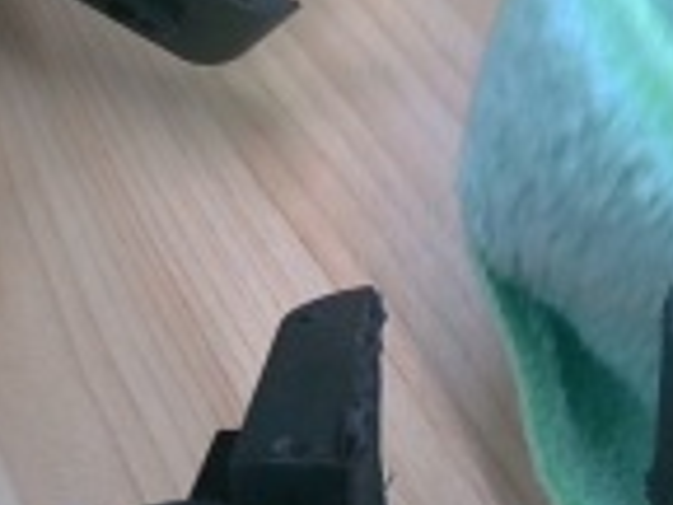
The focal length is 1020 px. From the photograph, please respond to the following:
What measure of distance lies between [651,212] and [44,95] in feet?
0.498

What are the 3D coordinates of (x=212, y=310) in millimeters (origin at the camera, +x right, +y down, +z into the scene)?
(-23, 11, 196)

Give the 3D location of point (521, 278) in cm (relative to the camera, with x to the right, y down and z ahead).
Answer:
(2.7, 0.4, 14.8)

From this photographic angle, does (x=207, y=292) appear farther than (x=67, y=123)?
No

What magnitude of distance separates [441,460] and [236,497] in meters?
0.101

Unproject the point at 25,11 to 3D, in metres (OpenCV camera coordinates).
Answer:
(-0.070, -0.054, 0.242)

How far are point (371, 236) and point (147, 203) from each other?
0.047m

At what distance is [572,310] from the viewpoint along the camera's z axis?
0.143 metres

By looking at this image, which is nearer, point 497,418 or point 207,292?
point 497,418

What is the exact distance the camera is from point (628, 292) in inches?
5.16

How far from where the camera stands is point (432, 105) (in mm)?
209

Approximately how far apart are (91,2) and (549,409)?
110mm

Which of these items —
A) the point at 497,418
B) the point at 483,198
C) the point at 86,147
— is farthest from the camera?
the point at 86,147

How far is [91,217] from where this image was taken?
21.2cm

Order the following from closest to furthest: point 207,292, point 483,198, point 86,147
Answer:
point 483,198
point 207,292
point 86,147

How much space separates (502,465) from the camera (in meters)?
0.171

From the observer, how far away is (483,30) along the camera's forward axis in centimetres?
21.6

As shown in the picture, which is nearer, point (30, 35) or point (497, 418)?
point (497, 418)

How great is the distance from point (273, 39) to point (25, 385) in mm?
89

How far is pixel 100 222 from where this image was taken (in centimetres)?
21.1

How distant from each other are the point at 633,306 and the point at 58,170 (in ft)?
0.434

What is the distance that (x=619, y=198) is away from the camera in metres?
0.122

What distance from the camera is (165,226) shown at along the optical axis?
0.207 metres
